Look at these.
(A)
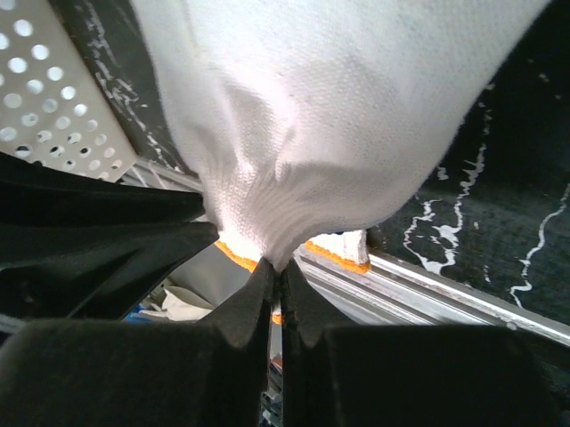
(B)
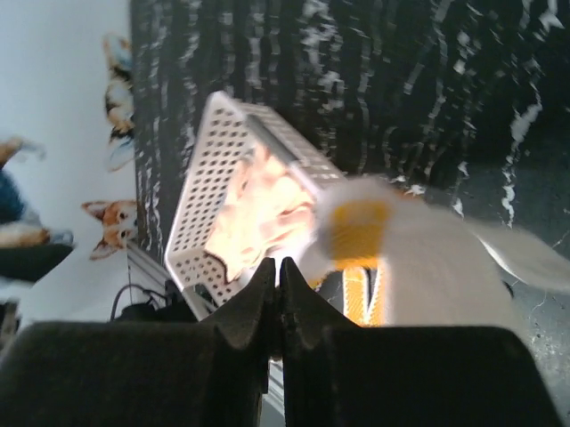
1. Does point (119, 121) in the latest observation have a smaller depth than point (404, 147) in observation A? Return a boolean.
False
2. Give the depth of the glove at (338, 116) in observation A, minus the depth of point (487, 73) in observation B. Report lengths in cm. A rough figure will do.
-16 cm.
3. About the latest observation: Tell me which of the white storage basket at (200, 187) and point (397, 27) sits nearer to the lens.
Point (397, 27).
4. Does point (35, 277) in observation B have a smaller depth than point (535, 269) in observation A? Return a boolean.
False
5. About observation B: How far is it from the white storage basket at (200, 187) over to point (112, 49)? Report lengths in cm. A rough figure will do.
~49 cm.
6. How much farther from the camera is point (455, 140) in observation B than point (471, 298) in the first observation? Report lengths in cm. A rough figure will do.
13 cm.
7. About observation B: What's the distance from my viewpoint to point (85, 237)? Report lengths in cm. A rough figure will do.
~81 cm.
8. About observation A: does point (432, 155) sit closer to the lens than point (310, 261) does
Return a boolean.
True
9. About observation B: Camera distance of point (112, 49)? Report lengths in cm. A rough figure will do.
~74 cm.
